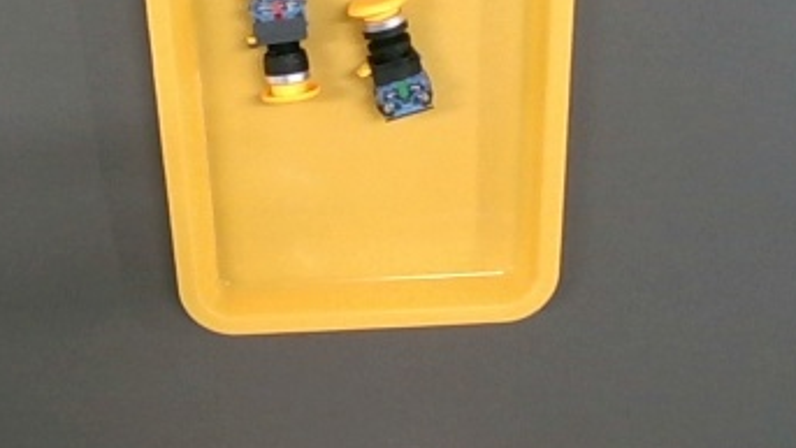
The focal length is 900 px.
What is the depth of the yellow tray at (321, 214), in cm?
57.7
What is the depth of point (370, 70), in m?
0.57
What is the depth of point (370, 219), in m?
0.64
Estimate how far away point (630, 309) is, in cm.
66.5
